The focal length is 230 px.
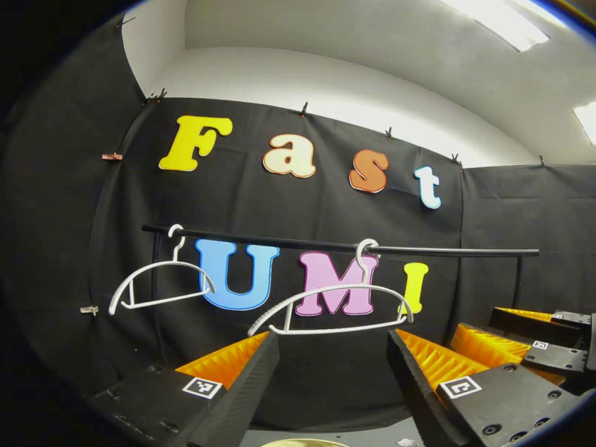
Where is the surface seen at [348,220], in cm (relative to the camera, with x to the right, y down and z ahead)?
(22.0, -1.6, 97.4)

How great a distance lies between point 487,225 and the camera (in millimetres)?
879

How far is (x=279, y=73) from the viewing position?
5.198 ft

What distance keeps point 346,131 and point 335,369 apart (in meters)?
1.302

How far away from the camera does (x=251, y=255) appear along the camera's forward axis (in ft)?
2.710

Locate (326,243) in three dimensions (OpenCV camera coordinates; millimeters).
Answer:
(51, 42, 407)

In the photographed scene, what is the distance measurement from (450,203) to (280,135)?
1011 millimetres

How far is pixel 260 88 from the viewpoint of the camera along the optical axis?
1505mm

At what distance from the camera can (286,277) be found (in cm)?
83.0

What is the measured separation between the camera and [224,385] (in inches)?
3.36

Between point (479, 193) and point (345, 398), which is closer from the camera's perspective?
point (345, 398)

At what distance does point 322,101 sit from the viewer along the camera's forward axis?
1.541m

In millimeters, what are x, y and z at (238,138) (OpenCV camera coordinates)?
(-291, -442, 974)

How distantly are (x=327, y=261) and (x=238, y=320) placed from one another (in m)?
0.425

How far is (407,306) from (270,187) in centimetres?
73.8

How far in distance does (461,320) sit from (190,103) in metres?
1.916

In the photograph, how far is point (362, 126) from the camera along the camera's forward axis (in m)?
1.133

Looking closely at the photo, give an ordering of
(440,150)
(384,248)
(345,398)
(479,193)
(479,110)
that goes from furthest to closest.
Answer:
(479,110) > (440,150) > (479,193) > (345,398) > (384,248)

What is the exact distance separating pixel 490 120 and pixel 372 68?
1534 mm

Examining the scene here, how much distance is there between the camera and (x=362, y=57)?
5.543 feet

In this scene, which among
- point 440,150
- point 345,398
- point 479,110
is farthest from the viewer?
point 479,110

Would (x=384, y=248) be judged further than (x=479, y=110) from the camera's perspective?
No

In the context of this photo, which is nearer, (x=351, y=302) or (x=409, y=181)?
(x=351, y=302)
